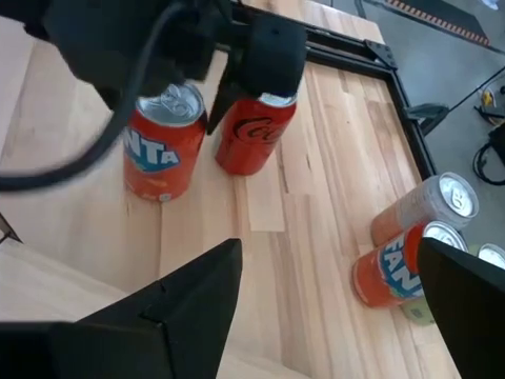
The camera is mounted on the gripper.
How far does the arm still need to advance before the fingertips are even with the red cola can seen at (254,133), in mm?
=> Around 239mm to go.
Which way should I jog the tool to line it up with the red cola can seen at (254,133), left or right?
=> That's left.
